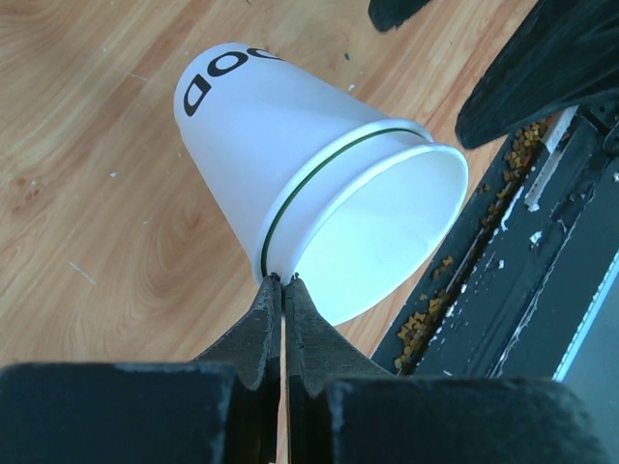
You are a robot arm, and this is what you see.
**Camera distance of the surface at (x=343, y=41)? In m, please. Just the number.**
0.340

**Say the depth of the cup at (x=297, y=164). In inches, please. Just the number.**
5.3

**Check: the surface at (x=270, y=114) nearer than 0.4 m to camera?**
yes

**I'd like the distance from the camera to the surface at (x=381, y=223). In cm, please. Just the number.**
18.9

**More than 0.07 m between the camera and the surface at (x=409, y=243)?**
yes

